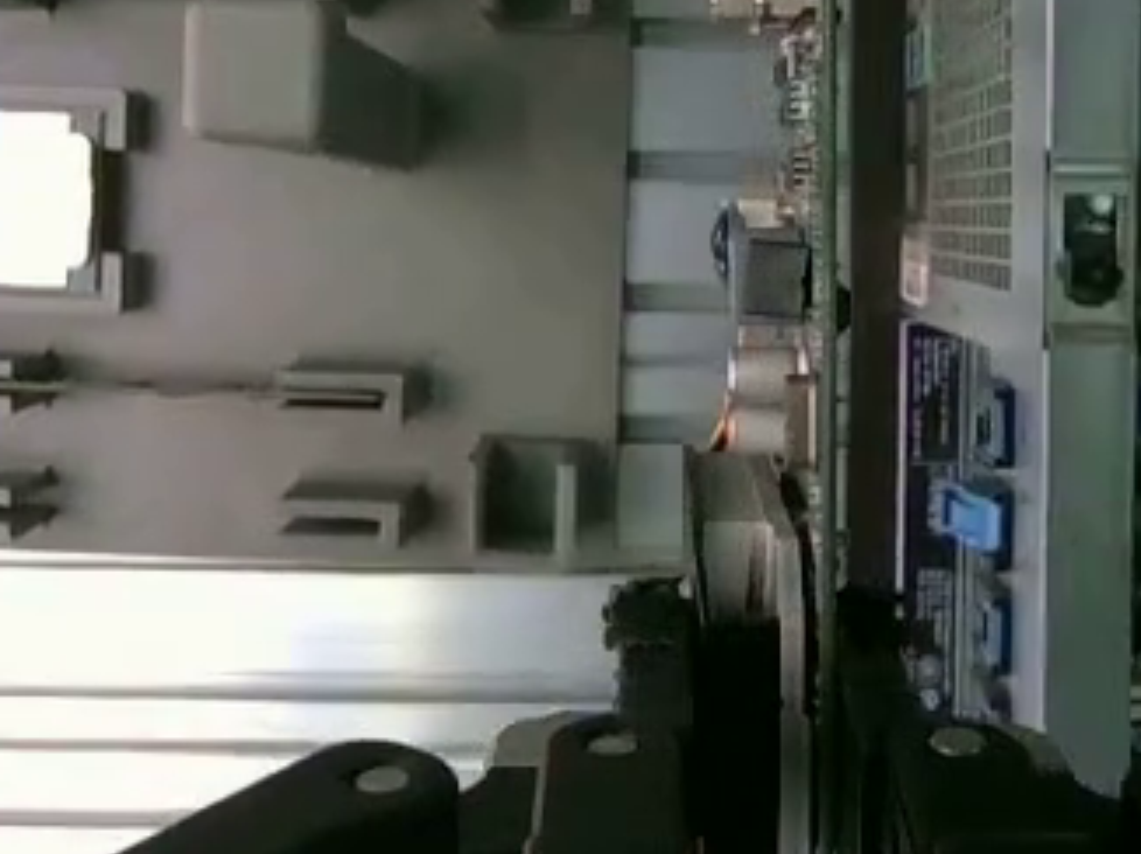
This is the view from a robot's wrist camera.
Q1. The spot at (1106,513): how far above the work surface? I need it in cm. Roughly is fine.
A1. 16cm.

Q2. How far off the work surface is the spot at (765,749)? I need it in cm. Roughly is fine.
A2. 27cm.

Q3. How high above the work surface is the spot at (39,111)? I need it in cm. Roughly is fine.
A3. 2cm.

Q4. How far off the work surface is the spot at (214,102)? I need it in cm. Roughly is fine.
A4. 14cm.

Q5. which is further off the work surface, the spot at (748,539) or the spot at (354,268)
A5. The spot at (748,539).

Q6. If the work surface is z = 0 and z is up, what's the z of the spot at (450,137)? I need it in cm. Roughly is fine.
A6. 0cm.

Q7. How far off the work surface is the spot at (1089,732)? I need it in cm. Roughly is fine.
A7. 16cm.

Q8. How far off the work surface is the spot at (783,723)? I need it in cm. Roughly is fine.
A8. 27cm.

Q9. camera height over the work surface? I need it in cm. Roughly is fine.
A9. 41cm.

